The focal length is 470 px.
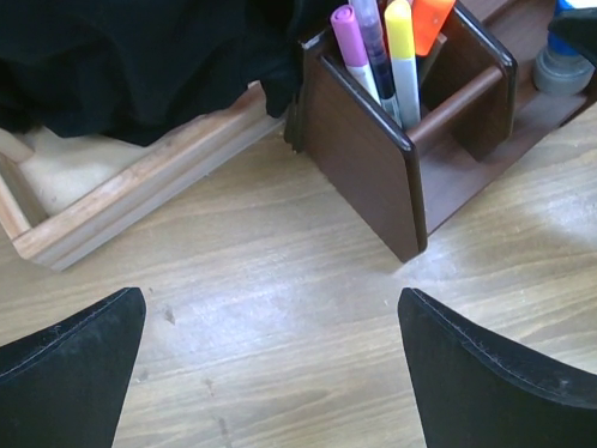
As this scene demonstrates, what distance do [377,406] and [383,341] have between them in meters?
0.046

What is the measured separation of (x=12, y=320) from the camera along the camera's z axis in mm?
348

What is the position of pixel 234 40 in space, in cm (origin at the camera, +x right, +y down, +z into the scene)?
(-3.1, -8.8, 22.8)

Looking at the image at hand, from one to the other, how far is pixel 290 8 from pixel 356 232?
0.183 meters

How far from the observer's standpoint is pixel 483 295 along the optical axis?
0.355 meters

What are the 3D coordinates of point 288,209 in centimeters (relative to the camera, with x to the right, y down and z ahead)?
(-0.8, -1.2, 37.2)

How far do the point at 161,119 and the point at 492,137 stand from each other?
216mm

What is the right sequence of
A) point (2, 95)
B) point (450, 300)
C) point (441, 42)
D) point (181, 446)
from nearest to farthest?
point (441, 42) < point (2, 95) < point (181, 446) < point (450, 300)

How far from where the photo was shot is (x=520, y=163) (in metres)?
0.383

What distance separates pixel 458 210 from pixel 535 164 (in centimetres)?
9.7

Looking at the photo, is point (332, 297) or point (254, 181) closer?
point (332, 297)

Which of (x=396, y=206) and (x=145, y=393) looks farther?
(x=145, y=393)

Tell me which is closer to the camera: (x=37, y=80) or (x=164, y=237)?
(x=37, y=80)

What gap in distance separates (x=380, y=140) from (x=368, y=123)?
11 mm

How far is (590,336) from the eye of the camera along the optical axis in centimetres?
34.7

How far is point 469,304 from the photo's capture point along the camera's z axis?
0.353 meters

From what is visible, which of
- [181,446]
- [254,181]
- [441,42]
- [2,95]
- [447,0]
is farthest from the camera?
[254,181]

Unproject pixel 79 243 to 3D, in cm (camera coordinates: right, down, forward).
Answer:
(-15.9, 1.4, 33.7)

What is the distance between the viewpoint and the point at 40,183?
37.0 centimetres

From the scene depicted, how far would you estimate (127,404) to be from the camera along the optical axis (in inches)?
13.10

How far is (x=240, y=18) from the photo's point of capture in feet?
0.714

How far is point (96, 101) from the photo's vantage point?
269 mm

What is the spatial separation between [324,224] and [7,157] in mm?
251
